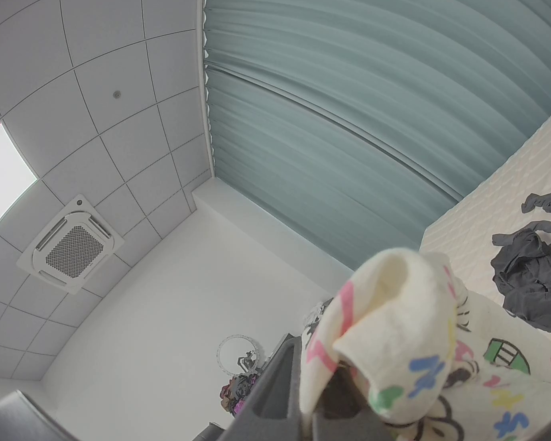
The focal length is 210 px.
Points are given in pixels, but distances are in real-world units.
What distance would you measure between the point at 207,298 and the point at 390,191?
7.750 feet

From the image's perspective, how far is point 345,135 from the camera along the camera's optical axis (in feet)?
4.65

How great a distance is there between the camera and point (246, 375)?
6.355ft

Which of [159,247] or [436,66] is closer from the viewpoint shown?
[436,66]

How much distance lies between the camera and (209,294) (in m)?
2.49

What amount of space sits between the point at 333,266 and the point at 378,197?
3.967 feet

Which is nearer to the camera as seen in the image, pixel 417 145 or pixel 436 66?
pixel 436 66

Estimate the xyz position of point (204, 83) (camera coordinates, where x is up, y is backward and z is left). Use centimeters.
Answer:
(146.1, -195.1, 78.5)

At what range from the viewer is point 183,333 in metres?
2.21

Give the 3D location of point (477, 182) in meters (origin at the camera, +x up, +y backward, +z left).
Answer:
(0.270, -0.948, -1.288)

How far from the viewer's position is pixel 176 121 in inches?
79.31

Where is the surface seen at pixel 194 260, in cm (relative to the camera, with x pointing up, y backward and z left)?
(-52.9, -271.9, 111.1)

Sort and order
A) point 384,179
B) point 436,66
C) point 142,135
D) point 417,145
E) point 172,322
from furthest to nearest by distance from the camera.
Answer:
1. point 172,322
2. point 142,135
3. point 384,179
4. point 417,145
5. point 436,66

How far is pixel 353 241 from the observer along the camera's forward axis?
83.35 inches

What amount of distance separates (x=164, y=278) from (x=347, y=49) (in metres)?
3.05

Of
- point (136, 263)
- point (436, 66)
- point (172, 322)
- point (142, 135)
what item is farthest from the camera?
point (136, 263)

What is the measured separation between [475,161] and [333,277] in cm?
194.1

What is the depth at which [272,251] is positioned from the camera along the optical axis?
254.7 centimetres

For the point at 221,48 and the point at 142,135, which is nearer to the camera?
the point at 221,48

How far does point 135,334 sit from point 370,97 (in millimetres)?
3388

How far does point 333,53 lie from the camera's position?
107.4 centimetres

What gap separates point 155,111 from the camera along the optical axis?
1745mm

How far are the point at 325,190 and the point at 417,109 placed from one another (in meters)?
1.08
